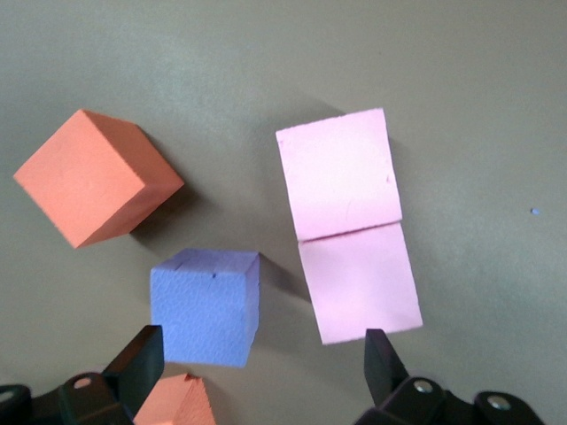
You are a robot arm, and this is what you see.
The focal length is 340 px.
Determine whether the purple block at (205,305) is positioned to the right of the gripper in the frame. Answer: no
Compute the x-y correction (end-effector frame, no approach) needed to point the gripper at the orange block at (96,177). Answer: left: 4.1 in, then up: 3.2 in
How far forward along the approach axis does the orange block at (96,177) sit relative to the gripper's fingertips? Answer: 1.8 in
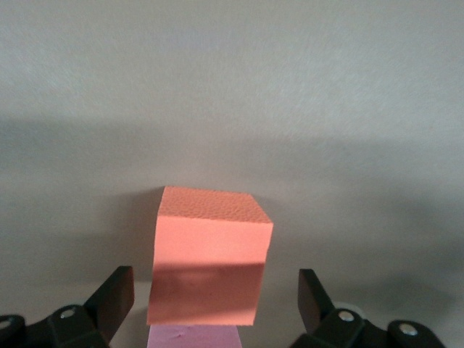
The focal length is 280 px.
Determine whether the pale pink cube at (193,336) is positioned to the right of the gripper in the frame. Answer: no
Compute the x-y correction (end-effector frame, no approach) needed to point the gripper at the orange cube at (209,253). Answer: left: 0.1 in, then up: 1.1 in
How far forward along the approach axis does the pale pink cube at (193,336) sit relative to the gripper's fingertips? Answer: 0.6 in
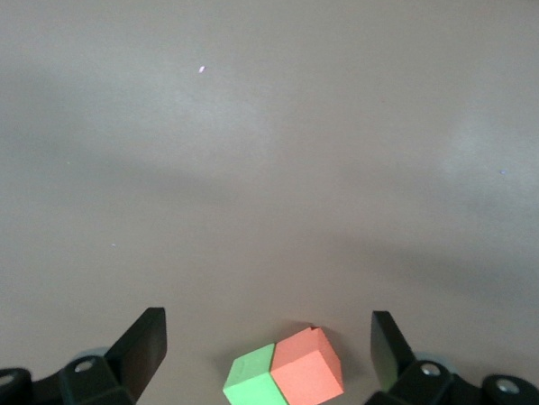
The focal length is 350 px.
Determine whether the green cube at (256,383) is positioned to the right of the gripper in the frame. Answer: no
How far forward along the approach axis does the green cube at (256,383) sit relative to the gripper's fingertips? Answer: 8.4 in
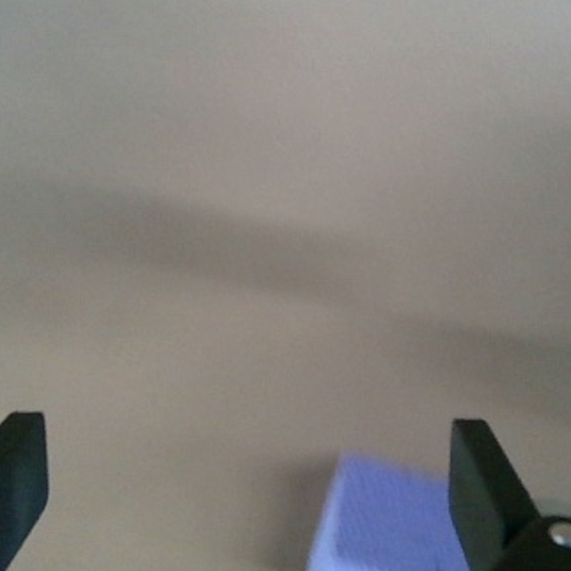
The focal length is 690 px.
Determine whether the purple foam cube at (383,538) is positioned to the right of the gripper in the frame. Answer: yes
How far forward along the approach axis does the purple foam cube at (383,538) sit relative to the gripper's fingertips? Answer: 3.8 in
